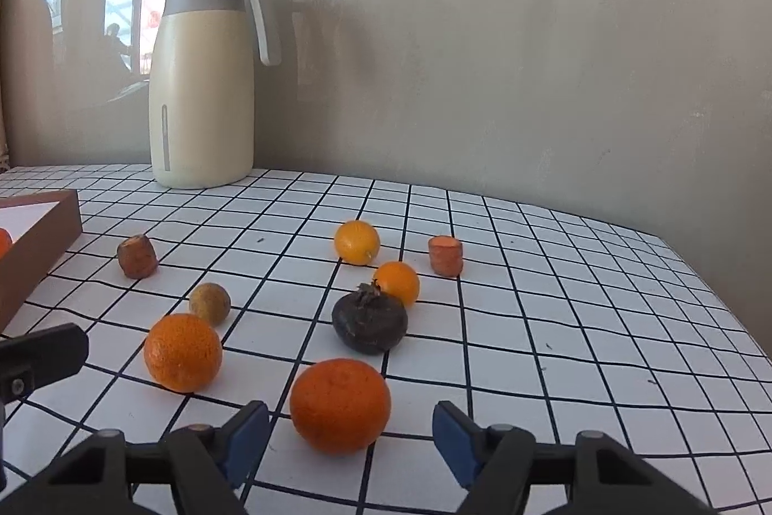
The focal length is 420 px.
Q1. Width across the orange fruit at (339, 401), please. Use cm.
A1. Approx. 3.6 centimeters

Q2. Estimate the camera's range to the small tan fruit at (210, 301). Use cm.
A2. Approx. 23.1 centimeters

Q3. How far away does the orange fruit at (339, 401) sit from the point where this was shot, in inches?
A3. Approx. 5.5 inches

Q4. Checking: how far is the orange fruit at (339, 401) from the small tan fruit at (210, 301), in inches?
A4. Approx. 4.9 inches

